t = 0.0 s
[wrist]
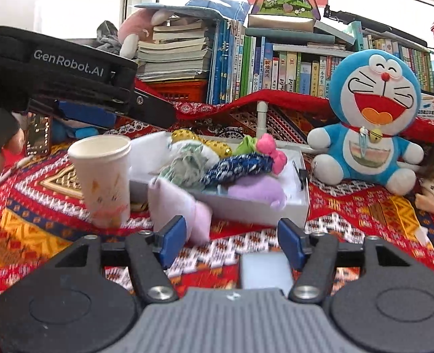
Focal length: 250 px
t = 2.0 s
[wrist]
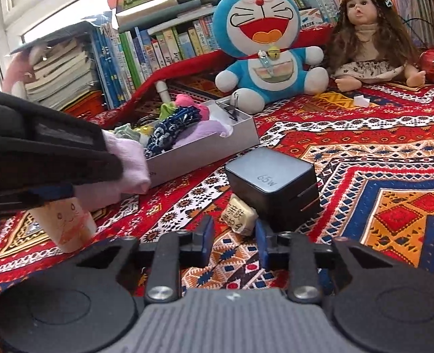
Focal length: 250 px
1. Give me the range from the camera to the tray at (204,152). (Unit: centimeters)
28.5cm
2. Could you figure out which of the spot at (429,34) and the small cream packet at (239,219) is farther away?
The spot at (429,34)
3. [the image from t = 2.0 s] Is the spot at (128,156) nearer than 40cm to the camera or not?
Yes
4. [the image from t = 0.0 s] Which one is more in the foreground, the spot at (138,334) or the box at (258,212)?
The spot at (138,334)
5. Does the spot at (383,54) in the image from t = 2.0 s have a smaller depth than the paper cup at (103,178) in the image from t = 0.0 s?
No
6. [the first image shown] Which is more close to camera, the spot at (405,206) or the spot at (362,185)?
The spot at (405,206)
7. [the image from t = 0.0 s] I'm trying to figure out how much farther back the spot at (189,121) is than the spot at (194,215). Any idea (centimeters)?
33.3cm
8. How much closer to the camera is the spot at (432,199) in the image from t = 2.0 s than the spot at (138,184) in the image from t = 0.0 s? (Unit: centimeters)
18.6cm
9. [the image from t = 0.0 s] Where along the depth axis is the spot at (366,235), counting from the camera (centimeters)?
26.4cm
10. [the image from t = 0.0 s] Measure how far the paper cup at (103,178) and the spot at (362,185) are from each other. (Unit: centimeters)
40.8cm
